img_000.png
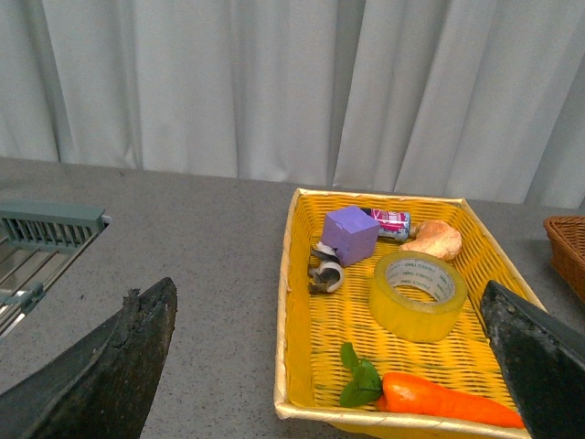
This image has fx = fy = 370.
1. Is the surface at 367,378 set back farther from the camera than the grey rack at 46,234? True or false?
false
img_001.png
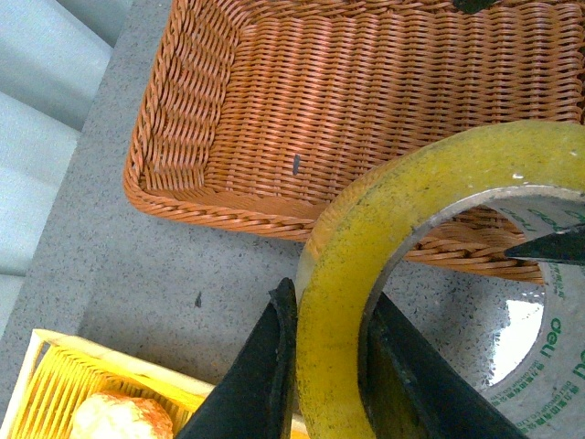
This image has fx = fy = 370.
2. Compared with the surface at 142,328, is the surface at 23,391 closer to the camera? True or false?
true
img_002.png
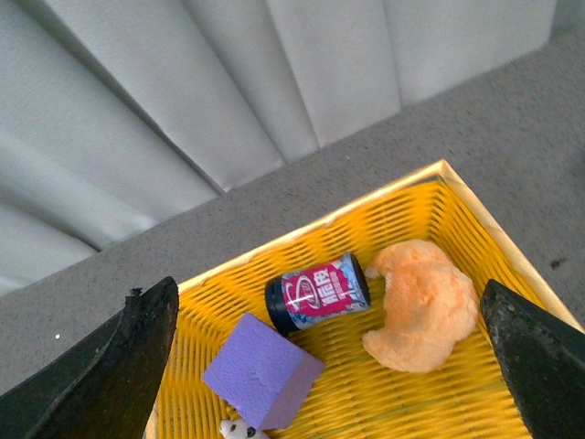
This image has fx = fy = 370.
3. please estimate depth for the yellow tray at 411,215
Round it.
around 0.30 metres
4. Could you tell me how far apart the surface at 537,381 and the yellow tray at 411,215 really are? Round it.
around 0.23 metres
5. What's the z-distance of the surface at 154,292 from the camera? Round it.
around 0.09 metres
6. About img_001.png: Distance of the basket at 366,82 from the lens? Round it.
around 0.29 metres
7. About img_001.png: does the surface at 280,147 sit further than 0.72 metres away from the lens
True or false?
false
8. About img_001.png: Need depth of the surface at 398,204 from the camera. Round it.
around 0.08 metres
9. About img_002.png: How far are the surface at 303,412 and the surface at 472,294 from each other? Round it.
around 0.16 metres
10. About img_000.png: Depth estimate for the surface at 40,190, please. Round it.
around 0.69 metres
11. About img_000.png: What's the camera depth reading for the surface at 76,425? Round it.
around 0.06 metres
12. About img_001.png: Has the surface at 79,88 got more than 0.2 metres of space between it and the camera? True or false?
true
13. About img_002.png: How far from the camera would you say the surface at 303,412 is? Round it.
around 0.29 metres
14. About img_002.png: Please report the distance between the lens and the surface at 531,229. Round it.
around 0.30 metres
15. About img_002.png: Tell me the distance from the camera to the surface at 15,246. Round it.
around 0.43 metres
